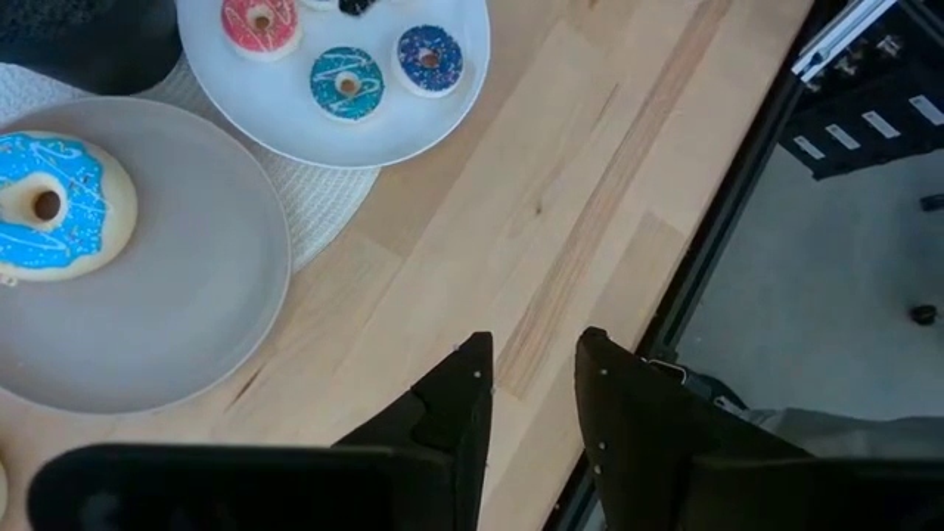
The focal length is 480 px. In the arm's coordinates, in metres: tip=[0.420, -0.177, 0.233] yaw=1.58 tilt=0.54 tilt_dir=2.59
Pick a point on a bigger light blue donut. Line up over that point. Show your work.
Bigger light blue donut: at (53, 205)
Spot straight below the gripper: (390, 331)
Offset right in the image ~ -0.192 m
Offset up in the image ~ 0.072 m
Image right, in the arm's axes = (cos(yaw), sin(yaw)) = (cos(1.58), sin(1.58)) = (-0.009, 1.000)
Image up, in the arm's axes = (-sin(yaw), cos(yaw)) = (-1.000, -0.009)
Move = offset right * image right + offset up * image up = -0.192 * (-0.009, 1.000) + 0.072 * (-1.000, -0.009) = (-0.070, -0.193) m
Goal = tip + move = (0.420, -0.177) + (-0.070, -0.193) = (0.350, -0.370) m
Distance to move = sqrt((-0.070)**2 + (-0.193)**2) = 0.205 m
Lined up already (within 0.02 m)? 0.205 >= 0.02, so no
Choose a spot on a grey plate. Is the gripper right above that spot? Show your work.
Grey plate: at (193, 295)
Spot straight below the gripper: (390, 331)
Offset right in the image ~ -0.124 m
Offset up in the image ~ 0.023 m
Image right, in the arm's axes = (cos(yaw), sin(yaw)) = (cos(1.58), sin(1.58)) = (-0.009, 1.000)
Image up, in the arm's axes = (-sin(yaw), cos(yaw)) = (-1.000, -0.009)
Move = offset right * image right + offset up * image up = -0.124 * (-0.009, 1.000) + 0.023 * (-1.000, -0.009) = (-0.022, -0.124) m
Goal = tip + move = (0.420, -0.177) + (-0.022, -0.124) = (0.398, -0.301) m
Distance to move = sqrt((-0.022)**2 + (-0.124)**2) = 0.126 m
Lined up (within 0.02 m)? 0.126 >= 0.02, so no
